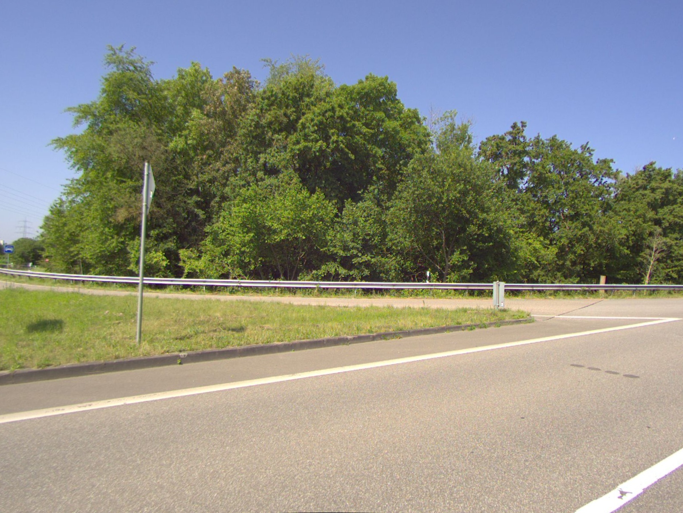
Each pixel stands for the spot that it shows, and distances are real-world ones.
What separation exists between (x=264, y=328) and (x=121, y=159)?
30.5 meters

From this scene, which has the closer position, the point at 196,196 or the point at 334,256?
the point at 334,256

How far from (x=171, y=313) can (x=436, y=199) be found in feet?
60.7

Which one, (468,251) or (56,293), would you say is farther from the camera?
(468,251)

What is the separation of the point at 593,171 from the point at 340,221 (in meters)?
29.1

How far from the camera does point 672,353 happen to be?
7.55 m

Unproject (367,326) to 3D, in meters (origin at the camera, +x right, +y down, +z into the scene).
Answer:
(0.55, 1.44, 8.99)

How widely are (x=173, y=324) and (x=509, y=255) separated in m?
23.5

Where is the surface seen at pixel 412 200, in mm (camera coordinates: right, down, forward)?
(4343, -3278, 25942)

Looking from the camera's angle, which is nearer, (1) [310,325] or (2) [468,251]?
(1) [310,325]

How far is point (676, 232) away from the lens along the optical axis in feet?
154

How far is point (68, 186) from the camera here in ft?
109

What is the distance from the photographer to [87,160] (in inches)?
1308

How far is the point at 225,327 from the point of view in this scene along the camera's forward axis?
8.05 metres

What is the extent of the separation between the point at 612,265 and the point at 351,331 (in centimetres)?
4650

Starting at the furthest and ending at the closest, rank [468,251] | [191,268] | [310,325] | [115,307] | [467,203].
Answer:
[191,268], [468,251], [467,203], [115,307], [310,325]

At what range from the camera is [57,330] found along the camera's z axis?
7.09m

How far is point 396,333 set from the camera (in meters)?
9.00

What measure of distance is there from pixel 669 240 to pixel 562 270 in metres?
14.5

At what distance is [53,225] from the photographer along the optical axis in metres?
39.1

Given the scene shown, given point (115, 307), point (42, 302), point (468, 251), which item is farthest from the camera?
point (468, 251)

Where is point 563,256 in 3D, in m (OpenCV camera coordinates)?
(21.34, 0.04, 40.82)

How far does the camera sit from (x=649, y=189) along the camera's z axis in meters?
47.0
